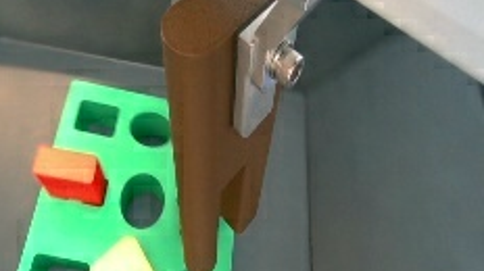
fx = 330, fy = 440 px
**To place the red block @ [71, 176] at the green board @ [126, 130], would a person move it down or up in the picture?
A) up
B) down**
A)

**Would a finger opening of 2 cm be wide enough for the red block @ [71, 176]?
A) No
B) Yes**
A)

**The camera is staying still. Which way should the green board @ [126, 130] move so it's centred from side to side in the photo?
A) left
B) right**
B)

